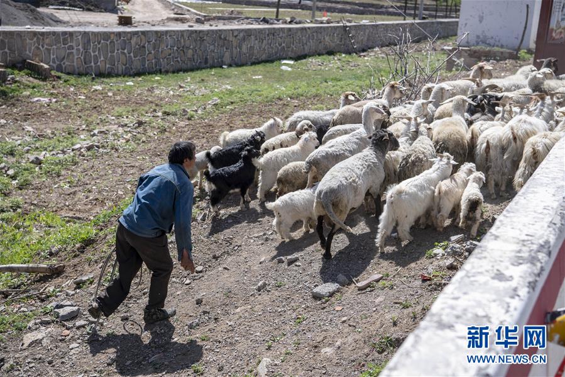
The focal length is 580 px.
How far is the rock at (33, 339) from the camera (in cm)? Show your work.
Edge pixels: (20, 345), (46, 331)
Real span ≈ 27.2 cm
Apparent span = √((46 - 20)² + (345 - 331)²) = 30 px
Distance from the camera = focal length × real span / apparent span = 580 × 27.2 / 30 = 525.9 cm
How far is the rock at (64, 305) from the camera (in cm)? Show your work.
Edge pixels: (52, 307), (74, 302)
Real span ≈ 21.9 cm
Apparent span = √((74 - 52)² + (307 - 302)²) = 23 px
Distance from the camera = focal length × real span / apparent span = 580 × 21.9 / 23 = 552.3 cm
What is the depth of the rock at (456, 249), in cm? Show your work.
Edge pixels: (445, 251), (464, 251)
Real span ≈ 17.5 cm
Apparent span = 464 - 445 = 19 px
Distance from the camera = focal length × real span / apparent span = 580 × 17.5 / 19 = 534.2 cm
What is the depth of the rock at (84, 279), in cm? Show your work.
Edge pixels: (72, 282), (93, 274)
Real span ≈ 24.5 cm
Apparent span = √((93 - 72)² + (282 - 274)²) = 22 px
Distance from the camera = focal length × real span / apparent span = 580 × 24.5 / 22 = 645.9 cm
